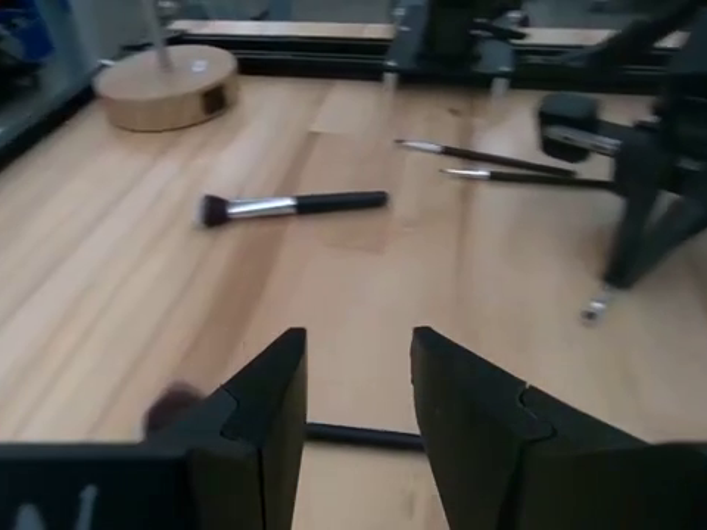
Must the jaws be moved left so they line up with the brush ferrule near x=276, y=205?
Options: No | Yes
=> Yes
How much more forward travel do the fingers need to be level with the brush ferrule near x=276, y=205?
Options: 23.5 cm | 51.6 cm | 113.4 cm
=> 23.5 cm
